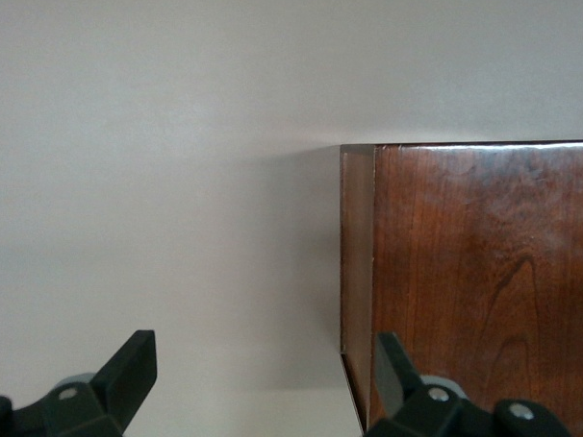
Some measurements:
Operator: Should the end effector go left or right so it's aligned with the box @ (x=478, y=265)?
Robot: right
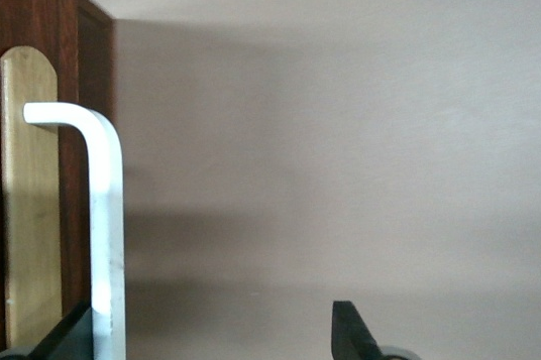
Operator: Should the end effector go left or right so it's aligned with the handle @ (x=105, y=267)?
Robot: left
